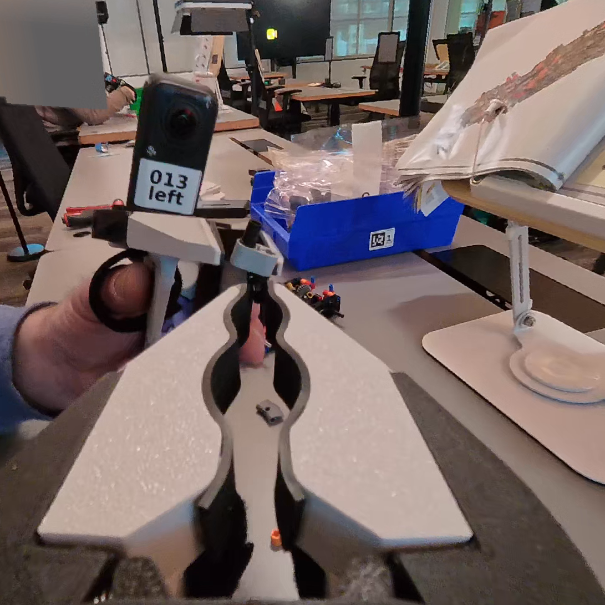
depth check: the small light grey connector seen at (255, 258) vs the white stand seen at (577, 396), which is farther
a) the white stand
b) the small light grey connector
a
Which one's further back, the open instruction book seen at (588, 96) or the spot at (100, 501)?
a) the spot at (100, 501)
b) the open instruction book seen at (588, 96)
b
Can you tell me whether the spot at (121, 353) or the spot at (472, 576) is closer to the camera?
a) the spot at (121, 353)
b) the spot at (472, 576)
b
More than 5 centimeters between the camera and the spot at (334, 391)?
a) No
b) Yes
b
